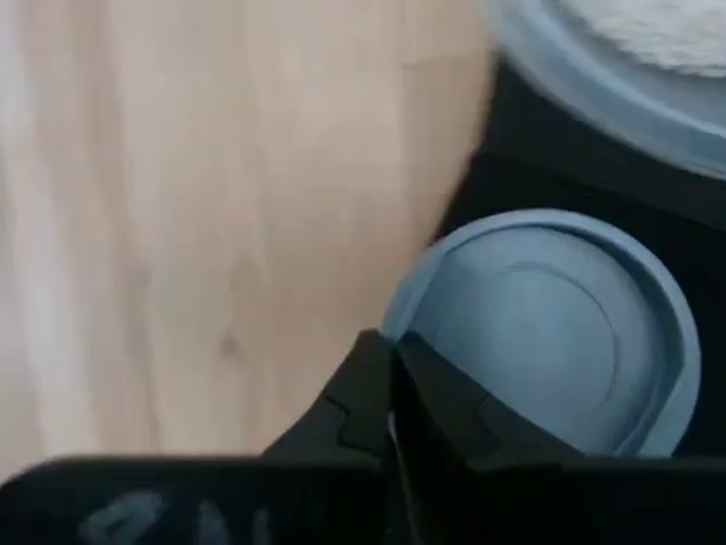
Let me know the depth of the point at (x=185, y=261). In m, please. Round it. ~0.17 meters.
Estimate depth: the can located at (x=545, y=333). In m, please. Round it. ~0.12 meters.
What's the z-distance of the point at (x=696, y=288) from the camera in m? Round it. ~0.13 meters.
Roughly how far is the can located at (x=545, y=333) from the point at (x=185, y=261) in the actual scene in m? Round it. ~0.12 meters.
